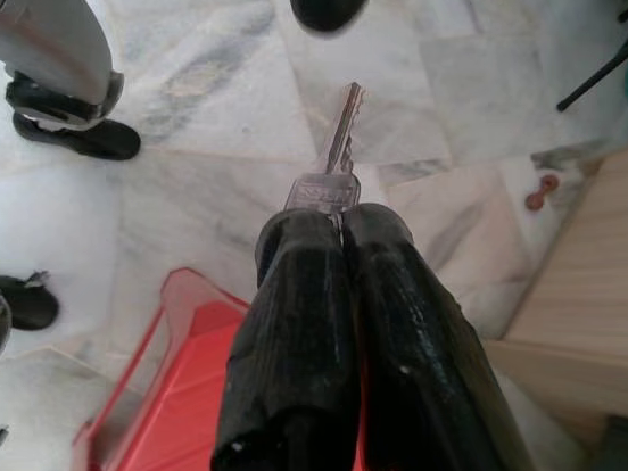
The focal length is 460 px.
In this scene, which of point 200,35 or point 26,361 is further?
point 200,35

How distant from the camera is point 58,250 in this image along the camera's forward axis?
0.740m

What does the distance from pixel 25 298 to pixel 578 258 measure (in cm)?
97.2

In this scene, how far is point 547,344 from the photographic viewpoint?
829 millimetres

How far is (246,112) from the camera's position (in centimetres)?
87.2

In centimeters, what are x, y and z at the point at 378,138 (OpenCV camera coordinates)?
(13.5, -20.4, 95.5)

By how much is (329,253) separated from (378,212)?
0.026m

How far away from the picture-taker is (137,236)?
0.782m

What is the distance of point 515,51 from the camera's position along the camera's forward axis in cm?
109.8

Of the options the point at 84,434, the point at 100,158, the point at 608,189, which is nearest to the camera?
the point at 84,434

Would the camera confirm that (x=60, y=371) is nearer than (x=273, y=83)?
Yes

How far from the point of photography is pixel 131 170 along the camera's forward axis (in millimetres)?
793

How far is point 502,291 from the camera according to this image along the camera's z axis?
3.282 ft

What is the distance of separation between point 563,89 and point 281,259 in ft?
4.240

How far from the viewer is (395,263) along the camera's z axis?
69 mm

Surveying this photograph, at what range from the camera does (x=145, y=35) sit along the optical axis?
32.69 inches

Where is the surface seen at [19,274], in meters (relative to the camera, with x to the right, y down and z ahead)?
(-0.454, 0.060, 0.719)

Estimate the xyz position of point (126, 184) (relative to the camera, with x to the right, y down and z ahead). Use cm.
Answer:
(-32.0, -8.7, 78.7)

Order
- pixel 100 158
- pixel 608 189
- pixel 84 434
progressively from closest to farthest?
pixel 84 434
pixel 100 158
pixel 608 189

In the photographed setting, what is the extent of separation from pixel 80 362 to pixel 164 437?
0.436 meters

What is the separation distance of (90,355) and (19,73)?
1.534 feet

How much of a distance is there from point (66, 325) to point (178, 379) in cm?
44.5

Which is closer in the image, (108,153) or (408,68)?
(108,153)
